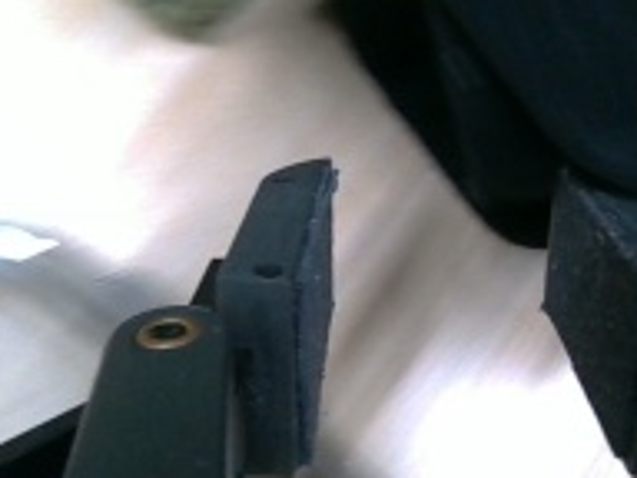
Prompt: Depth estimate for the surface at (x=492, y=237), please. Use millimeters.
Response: 145

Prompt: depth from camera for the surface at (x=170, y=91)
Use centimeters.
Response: 14.4

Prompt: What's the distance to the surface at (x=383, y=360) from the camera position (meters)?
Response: 0.136

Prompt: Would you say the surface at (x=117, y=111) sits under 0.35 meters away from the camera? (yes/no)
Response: Yes

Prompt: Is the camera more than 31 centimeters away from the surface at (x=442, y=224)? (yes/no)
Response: No

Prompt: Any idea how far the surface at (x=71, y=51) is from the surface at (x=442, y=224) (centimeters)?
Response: 8.0

